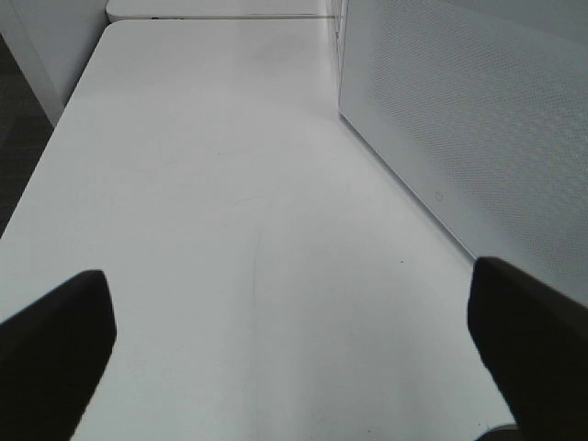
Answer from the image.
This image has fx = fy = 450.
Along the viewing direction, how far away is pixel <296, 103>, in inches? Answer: 22.3 in
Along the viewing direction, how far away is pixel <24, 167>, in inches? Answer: 57.9 in
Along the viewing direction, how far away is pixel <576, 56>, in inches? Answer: 10.1 in
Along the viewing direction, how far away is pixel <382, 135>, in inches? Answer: 18.7 in
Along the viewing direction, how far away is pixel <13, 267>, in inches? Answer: 16.5 in
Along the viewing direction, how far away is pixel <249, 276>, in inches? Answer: 16.2 in
